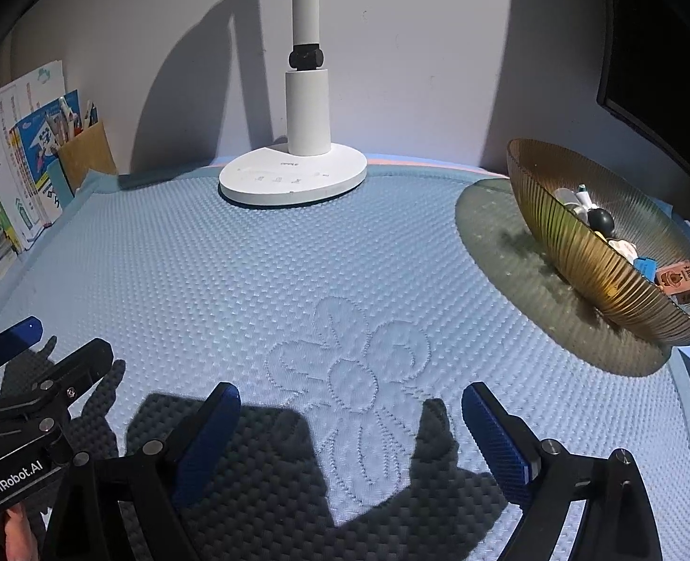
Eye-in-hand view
viewer distance to the spot at (368, 125):
0.347m.
the spot at (422, 237)–the spot at (416, 367) distance:
0.114m.
direct distance the spot at (102, 227)–the spot at (233, 306):
0.243m.
the spot at (102, 227) camera depth:
0.248m.
greater camera distance (the spot at (233, 306), the spot at (153, 377)):
The spot at (233, 306).
